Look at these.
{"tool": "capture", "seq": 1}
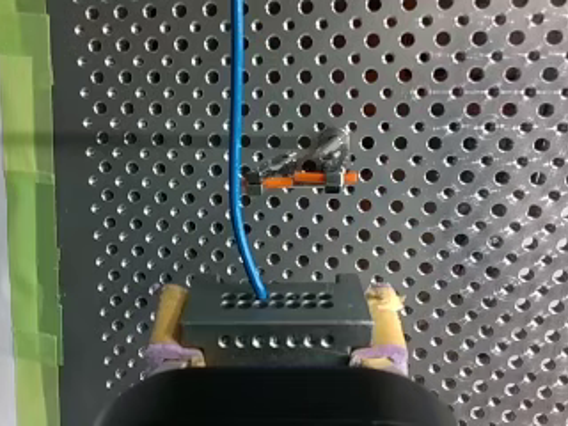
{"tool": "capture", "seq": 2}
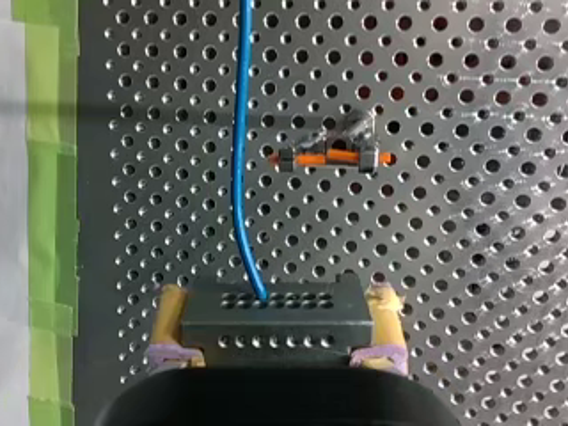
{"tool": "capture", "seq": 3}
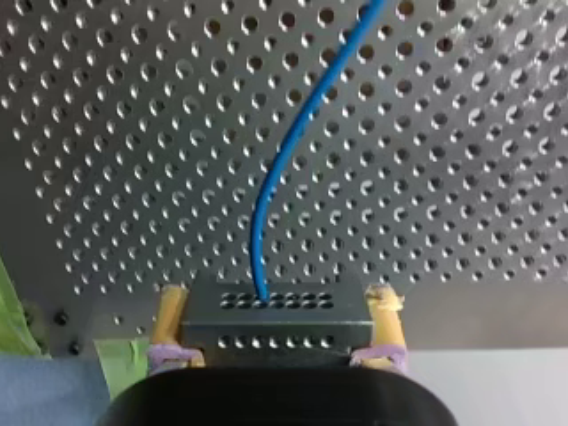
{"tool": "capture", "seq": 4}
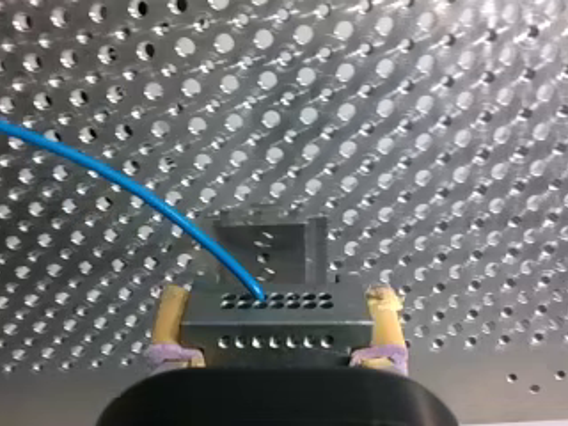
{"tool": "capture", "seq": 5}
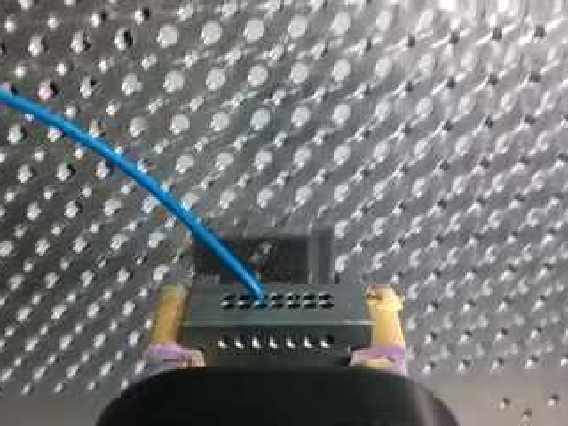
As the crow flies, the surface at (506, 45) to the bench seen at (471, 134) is 1.7 inches.
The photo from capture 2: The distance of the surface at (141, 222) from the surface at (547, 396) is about 11.3 inches.
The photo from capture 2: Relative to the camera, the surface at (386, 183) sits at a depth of 12.9 inches.
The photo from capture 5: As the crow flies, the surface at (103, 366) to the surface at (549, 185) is 10.6 inches.
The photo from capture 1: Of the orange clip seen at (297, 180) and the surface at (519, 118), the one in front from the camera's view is the orange clip seen at (297, 180).
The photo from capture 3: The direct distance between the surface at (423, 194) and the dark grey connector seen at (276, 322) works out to 9.7 inches.
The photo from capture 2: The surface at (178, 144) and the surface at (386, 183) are 5.4 inches apart.
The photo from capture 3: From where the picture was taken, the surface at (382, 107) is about 12.1 inches away.
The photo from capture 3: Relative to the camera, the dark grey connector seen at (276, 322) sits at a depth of 3.9 inches.
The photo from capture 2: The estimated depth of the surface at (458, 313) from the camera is 13.2 inches.
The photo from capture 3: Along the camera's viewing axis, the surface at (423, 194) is 13.0 inches out.
